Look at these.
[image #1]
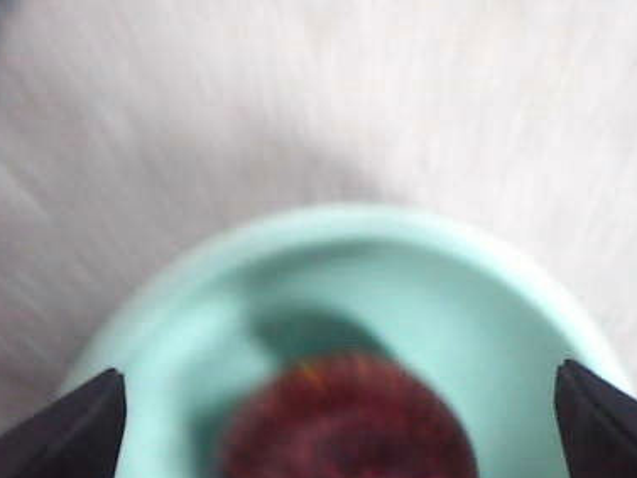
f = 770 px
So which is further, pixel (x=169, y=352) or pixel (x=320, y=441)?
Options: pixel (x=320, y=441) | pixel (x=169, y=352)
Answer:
pixel (x=169, y=352)
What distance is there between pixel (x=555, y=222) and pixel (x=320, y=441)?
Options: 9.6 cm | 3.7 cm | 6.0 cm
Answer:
9.6 cm
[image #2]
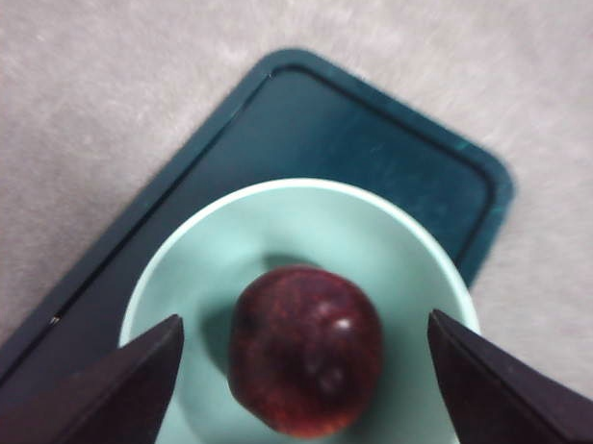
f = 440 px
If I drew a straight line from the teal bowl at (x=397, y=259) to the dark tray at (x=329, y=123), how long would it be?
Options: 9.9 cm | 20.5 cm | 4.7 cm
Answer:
9.9 cm
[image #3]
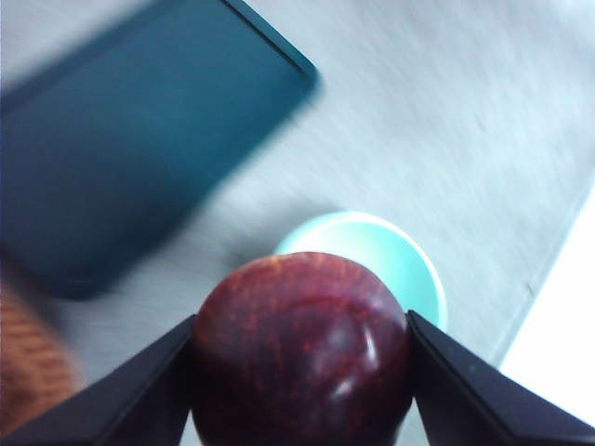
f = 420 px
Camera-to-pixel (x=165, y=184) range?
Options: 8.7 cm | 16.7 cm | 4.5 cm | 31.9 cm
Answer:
31.9 cm
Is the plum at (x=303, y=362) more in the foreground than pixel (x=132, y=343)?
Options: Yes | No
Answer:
Yes
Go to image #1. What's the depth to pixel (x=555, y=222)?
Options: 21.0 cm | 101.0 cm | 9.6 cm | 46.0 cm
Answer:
21.0 cm
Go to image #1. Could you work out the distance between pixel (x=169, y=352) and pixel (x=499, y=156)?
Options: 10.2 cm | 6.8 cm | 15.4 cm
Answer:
10.2 cm
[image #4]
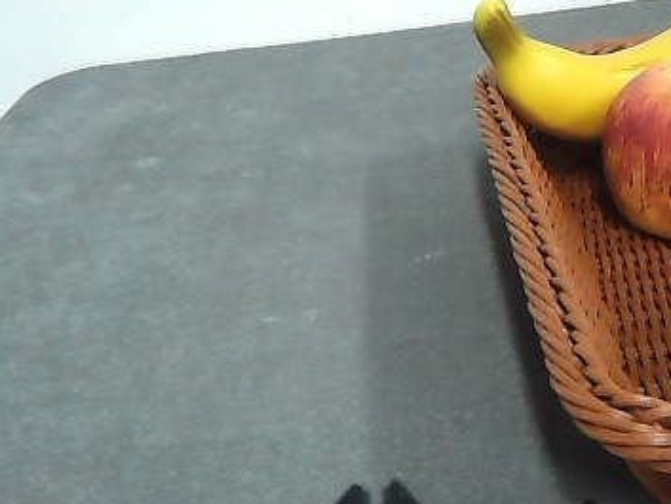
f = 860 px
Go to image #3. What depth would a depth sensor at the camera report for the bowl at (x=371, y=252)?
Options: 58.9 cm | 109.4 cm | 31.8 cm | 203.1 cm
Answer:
31.8 cm
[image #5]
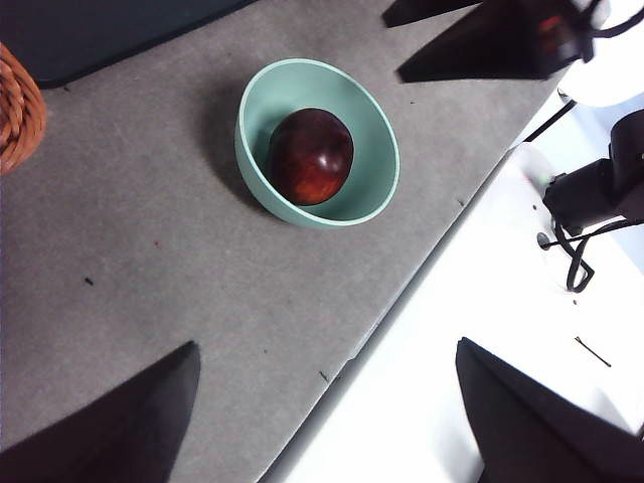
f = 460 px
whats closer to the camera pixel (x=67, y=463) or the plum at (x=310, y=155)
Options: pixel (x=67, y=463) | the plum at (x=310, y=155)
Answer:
pixel (x=67, y=463)
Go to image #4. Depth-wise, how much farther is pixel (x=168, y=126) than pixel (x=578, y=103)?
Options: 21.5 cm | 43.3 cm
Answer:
21.5 cm
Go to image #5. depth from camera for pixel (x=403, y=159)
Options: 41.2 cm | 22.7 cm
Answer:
41.2 cm
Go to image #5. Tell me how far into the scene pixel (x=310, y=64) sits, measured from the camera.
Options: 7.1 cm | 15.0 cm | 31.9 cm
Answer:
31.9 cm
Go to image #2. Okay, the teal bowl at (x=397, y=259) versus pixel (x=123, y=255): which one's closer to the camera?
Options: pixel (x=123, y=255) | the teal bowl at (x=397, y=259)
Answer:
the teal bowl at (x=397, y=259)
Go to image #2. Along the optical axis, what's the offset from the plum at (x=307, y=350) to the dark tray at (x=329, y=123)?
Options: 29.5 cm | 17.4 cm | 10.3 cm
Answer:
10.3 cm
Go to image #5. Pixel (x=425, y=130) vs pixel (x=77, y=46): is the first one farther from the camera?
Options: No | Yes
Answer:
Yes
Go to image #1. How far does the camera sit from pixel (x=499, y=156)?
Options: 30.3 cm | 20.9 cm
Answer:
20.9 cm
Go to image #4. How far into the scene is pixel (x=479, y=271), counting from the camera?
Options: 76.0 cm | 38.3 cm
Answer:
38.3 cm
